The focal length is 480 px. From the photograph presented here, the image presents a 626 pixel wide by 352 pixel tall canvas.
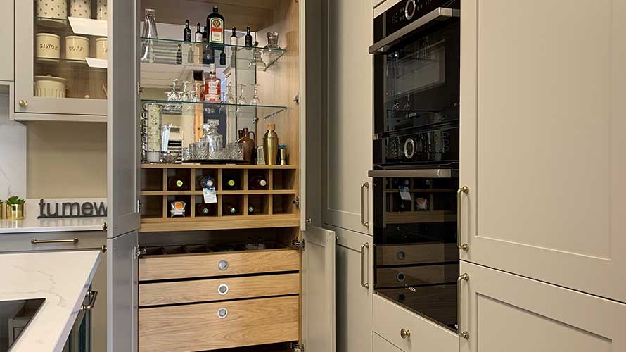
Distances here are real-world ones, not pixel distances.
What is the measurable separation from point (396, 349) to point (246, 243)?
4.04 feet

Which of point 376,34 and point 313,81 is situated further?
point 313,81

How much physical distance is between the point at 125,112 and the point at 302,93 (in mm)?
750

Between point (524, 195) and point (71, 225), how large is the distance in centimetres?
193

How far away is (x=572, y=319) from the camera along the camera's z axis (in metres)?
0.98

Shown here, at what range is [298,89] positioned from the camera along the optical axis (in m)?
2.32

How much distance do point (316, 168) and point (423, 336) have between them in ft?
3.49

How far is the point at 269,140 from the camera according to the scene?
8.13ft

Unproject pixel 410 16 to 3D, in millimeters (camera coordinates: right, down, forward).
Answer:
(332, -543, 1623)

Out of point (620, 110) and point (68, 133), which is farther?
point (68, 133)

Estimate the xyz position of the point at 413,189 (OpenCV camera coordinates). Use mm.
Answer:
(341, 47, 1621)

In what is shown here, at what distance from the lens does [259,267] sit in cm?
229

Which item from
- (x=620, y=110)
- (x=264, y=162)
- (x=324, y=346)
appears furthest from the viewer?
(x=264, y=162)

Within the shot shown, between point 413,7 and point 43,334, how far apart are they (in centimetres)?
141

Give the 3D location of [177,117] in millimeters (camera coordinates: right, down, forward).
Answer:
(-702, -304, 2469)

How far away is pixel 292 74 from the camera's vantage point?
243cm

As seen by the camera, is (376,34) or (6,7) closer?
(376,34)

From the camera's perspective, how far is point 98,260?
149 cm

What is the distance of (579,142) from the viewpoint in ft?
3.22

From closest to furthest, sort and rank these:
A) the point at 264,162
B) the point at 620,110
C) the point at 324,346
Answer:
the point at 620,110
the point at 324,346
the point at 264,162

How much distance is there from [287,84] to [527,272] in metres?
1.70

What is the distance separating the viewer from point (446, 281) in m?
1.43

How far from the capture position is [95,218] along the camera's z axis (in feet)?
8.29
